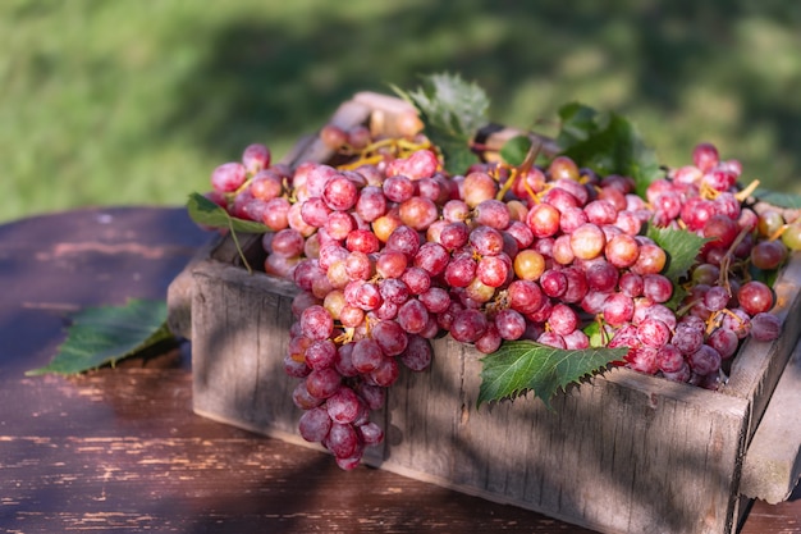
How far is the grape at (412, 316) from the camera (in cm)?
114.2
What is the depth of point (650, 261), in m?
1.19
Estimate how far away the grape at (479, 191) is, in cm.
123.0
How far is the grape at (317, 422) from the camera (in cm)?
116.9
